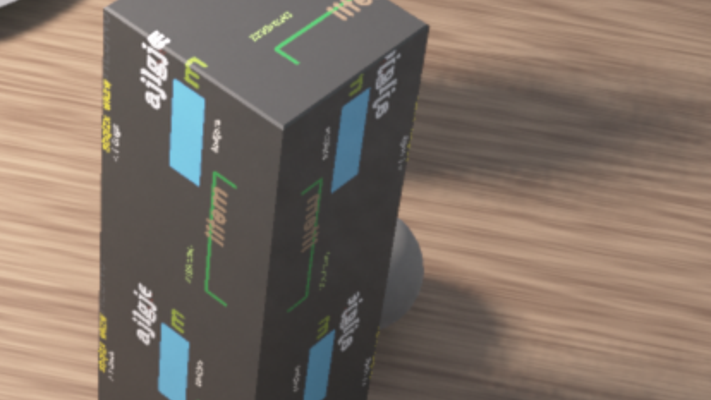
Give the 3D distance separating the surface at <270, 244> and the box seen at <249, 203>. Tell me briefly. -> About 0.015 m, straight-line.
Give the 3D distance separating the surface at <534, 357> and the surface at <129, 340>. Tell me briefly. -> About 0.172 m, straight-line.
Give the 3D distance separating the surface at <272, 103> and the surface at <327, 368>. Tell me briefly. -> About 0.149 m, straight-line.
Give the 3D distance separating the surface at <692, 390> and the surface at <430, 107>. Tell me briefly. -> About 0.183 m, straight-line.
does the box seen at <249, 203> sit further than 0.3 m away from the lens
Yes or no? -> Yes.
